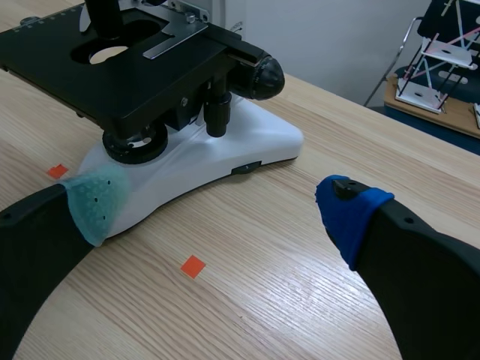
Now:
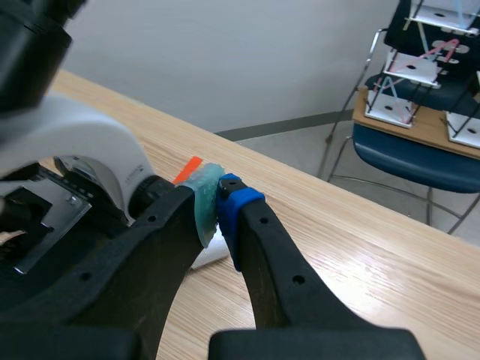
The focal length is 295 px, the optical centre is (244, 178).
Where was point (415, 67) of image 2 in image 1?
[450, 52]
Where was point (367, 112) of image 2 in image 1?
[398, 96]
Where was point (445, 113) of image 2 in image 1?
[474, 105]
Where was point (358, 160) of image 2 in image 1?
hidden
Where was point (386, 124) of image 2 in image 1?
[416, 108]
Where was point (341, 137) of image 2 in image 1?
hidden
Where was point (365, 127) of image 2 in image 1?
[395, 110]
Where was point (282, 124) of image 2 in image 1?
hidden
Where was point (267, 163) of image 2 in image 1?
[324, 95]
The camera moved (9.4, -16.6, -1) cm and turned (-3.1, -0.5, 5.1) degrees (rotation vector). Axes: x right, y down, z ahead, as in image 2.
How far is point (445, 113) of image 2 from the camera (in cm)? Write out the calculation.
Same point in image 1: (474, 105)
Lens distortion: small
With the camera's turn undone = (474, 105) rotated by (3.1, 0.5, -5.1) degrees = (474, 66)
Parallax in y = 66 - 113 = -47 px
Pixels from centre = 66 - 178 = -112 px
Depth = (focal length × move down - pixels from centre × move ahead) / parallax = (295 × (-16.6) - (-112) × (-1)) / (-47) = (-4897 - 112) / (-47) = -5009 / (-47) = 106.6 cm
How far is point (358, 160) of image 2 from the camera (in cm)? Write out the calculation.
Same point in image 1: hidden, so can't triangulate
Depth by eye ≈ 158.5 cm
